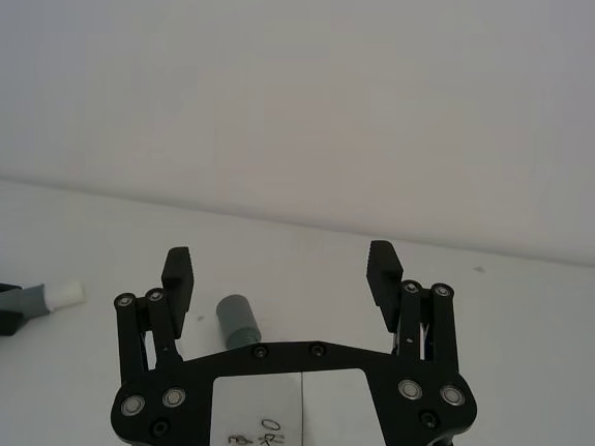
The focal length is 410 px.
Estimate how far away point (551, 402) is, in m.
0.287
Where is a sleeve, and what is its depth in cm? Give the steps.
Location: (235, 322)
Edges: (219, 325), (253, 316)
Size in the image = √((253 − 219)² + (325 − 316)²) = 35 px
Real size ≈ 2.6 cm
Distance from the camera = focal length × real size ÷ size in the image = 410 × 2.6 ÷ 35 = 30.5 cm
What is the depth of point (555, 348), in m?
0.326
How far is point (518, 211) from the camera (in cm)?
40.0
